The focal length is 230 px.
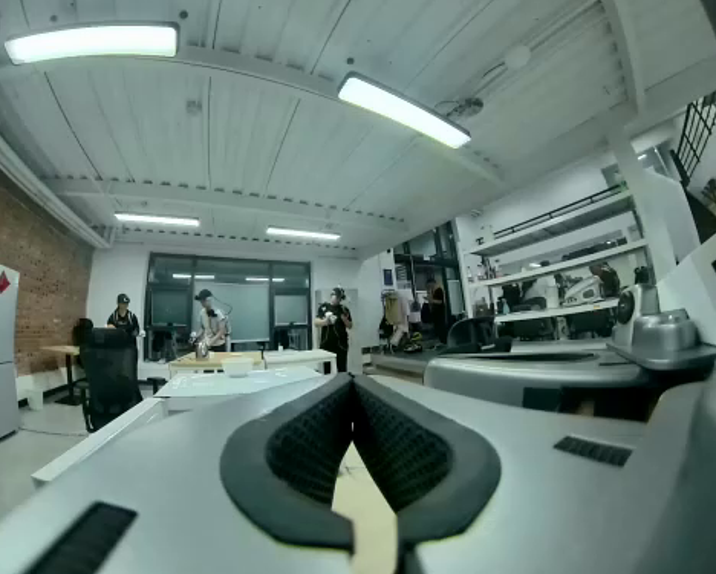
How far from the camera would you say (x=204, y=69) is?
2.854ft

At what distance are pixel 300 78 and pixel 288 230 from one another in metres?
2.347

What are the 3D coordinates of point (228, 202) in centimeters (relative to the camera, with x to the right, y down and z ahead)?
(-173.0, -110.3, 269.9)

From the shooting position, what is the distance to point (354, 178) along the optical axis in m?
2.754

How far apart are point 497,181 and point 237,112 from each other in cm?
316.1

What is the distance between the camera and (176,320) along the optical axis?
3.897 meters

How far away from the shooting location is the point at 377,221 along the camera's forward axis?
13.062 ft

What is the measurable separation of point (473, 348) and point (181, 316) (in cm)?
500.7

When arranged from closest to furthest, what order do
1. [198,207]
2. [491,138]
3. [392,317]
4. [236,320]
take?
[491,138] < [198,207] < [236,320] < [392,317]

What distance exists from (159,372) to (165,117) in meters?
4.306

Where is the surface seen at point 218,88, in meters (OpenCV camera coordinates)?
(-1.094, -1.534, 1.239)

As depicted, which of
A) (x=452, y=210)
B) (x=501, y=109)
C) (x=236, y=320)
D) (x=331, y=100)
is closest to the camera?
(x=331, y=100)

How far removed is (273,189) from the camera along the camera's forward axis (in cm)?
280.6

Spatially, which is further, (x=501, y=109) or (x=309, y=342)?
(x=309, y=342)

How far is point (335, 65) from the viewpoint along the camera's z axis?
1.229 meters

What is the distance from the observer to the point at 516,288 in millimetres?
3089

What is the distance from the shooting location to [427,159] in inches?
96.66

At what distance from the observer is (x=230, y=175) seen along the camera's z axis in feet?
7.777

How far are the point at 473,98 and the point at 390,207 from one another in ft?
7.963

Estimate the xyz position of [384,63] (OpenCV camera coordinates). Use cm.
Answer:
(21.5, -161.9, 123.8)

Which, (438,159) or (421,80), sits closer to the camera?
(421,80)

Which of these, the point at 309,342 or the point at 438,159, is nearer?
the point at 438,159

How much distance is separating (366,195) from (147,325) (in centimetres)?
476.7
